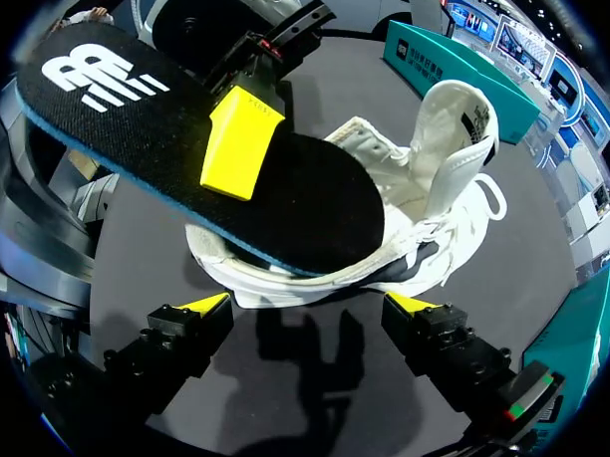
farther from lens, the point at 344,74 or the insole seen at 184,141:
the point at 344,74
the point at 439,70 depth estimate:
25.9 cm
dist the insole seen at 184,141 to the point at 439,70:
45.5 cm
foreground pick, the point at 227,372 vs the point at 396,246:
the point at 396,246
